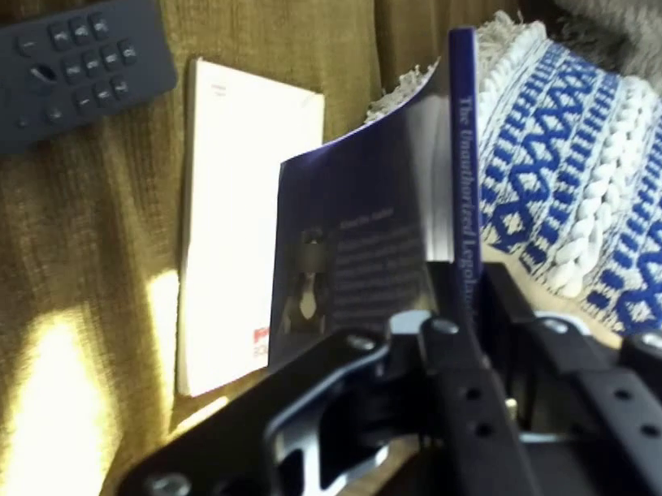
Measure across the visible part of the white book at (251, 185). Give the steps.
Physical size ≈ 19.0 cm
Edge pixels: (243, 375), (257, 76)
Apparent size = √((257 - 243)² + (375 - 76)²) = 299 px
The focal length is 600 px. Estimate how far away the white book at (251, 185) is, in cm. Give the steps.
Distance = focal length × physical size / apparent size = 600 × 19.0 / 299 = 38.1 cm
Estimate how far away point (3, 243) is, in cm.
25.1
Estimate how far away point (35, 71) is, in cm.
23.6
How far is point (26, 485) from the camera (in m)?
0.268
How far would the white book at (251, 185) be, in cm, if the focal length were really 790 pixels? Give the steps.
Distance = focal length × physical size / apparent size = 790 × 19.0 / 299 = 50.2 cm
